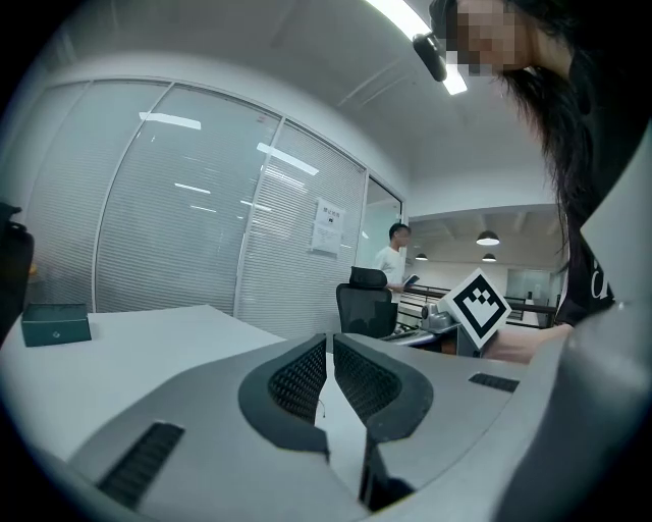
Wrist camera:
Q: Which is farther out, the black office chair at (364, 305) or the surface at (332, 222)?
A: Between the black office chair at (364, 305) and the surface at (332, 222), the object deeper in the scene is the surface at (332, 222).
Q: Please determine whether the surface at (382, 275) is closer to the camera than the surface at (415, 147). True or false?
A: true
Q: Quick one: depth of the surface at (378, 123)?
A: The surface at (378, 123) has a depth from the camera of 1.74 meters.
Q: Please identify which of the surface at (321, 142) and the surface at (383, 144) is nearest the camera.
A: The surface at (321, 142) and the surface at (383, 144) differ in depth, and the closer of them is the surface at (321, 142).
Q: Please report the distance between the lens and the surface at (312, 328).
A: Seen from the camera, the surface at (312, 328) lies at a depth of 1.30 meters.
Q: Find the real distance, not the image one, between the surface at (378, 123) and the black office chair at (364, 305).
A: distance from the surface at (378, 123) to the black office chair at (364, 305) is roughly 2.45 meters
